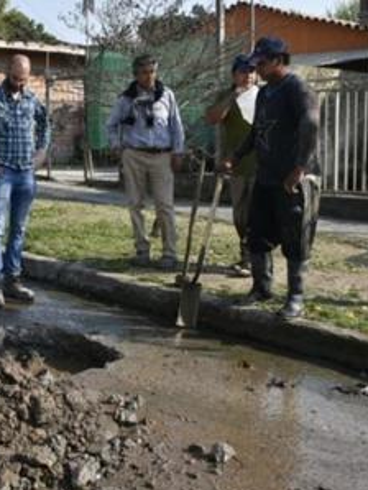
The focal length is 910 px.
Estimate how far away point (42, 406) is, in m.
4.22
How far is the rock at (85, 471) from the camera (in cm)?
381.8
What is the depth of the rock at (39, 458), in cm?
387.9
